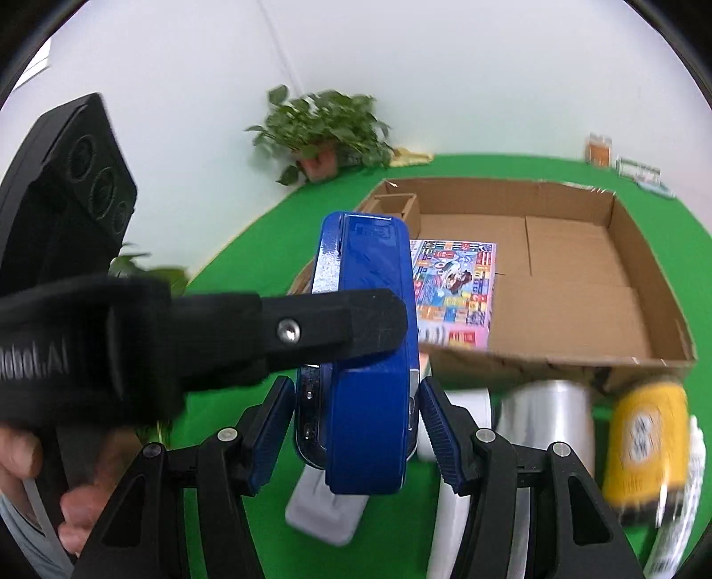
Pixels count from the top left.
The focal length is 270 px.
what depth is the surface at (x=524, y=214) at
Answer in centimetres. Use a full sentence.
The distance between the lens and the surface at (x=524, y=214) is 39.6 centimetres.
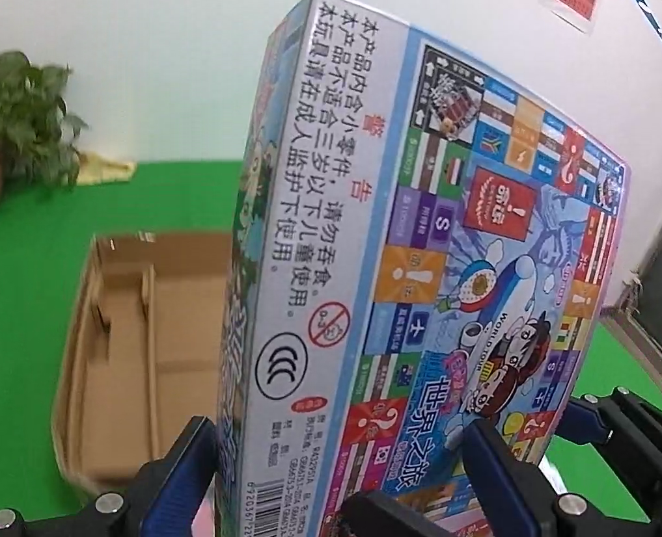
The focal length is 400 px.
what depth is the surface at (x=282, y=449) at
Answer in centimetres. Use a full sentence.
The distance between the lens and the surface at (x=282, y=449) is 8.0 centimetres.
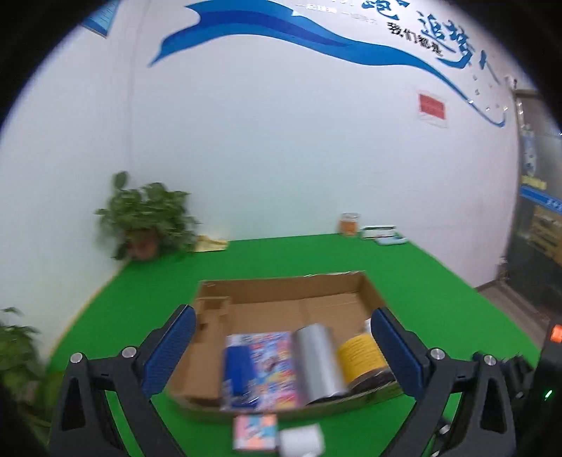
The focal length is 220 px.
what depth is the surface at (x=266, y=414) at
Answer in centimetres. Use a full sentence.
The distance between the lens and the surface at (x=266, y=414) is 23.8 centimetres.
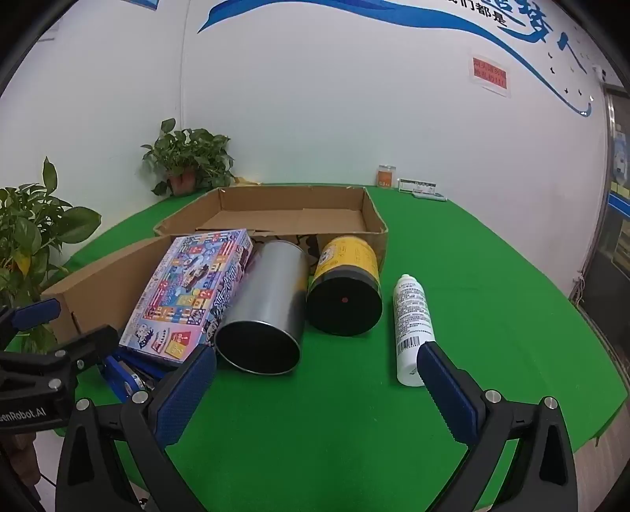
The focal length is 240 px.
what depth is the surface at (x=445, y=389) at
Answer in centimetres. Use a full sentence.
The distance between the lens and the surface at (x=445, y=389) is 7.8 centimetres.
